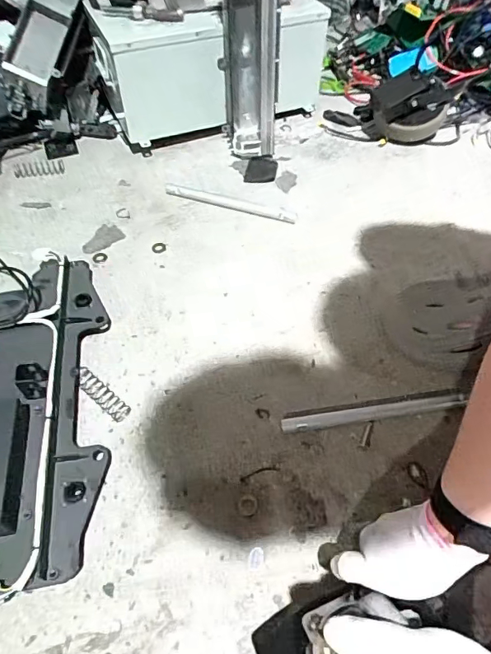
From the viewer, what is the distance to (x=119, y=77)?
0.821 metres

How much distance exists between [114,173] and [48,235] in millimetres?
194

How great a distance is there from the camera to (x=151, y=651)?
44.9 cm

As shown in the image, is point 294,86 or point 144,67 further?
point 294,86

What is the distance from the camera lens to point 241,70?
0.845 m

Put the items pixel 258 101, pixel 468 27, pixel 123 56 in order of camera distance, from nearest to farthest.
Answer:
pixel 123 56 < pixel 258 101 < pixel 468 27

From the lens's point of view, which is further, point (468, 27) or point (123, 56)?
point (468, 27)

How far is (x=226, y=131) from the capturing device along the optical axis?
37.13 inches

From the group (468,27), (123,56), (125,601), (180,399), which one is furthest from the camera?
(468,27)

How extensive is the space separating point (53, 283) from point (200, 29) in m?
0.513

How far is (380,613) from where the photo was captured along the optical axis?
1.102ft

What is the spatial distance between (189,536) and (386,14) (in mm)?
1210

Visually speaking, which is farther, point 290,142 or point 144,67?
point 290,142

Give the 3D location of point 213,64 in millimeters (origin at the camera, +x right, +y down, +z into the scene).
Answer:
(-58, -479, 840)

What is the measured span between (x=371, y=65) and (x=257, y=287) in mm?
721

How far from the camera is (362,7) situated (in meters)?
1.245

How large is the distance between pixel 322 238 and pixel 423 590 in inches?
22.28

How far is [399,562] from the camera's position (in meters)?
0.385

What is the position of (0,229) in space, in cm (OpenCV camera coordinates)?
(-42.5, -16.9, 79.8)

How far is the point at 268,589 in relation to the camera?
0.481m

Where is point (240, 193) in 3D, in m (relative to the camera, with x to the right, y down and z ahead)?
(-0.008, -0.248, 0.858)

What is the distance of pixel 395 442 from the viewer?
57.5 cm

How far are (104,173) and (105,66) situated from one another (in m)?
0.188
